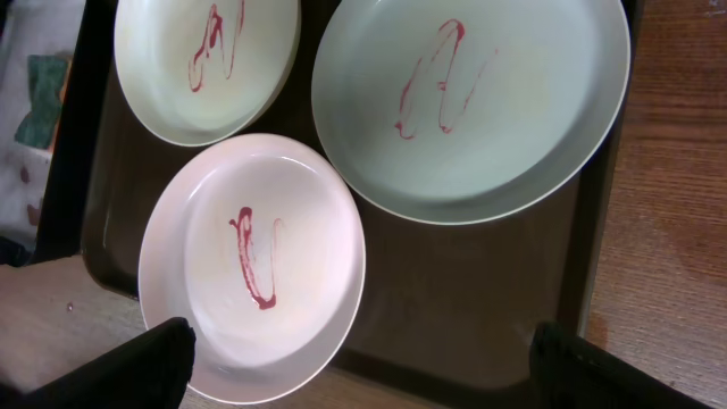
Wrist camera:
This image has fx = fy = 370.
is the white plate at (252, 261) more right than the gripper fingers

No.

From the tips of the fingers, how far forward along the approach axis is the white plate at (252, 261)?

0.160 metres.

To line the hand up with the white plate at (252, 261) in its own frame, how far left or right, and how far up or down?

Left 0.081 metres, then down 0.083 metres.

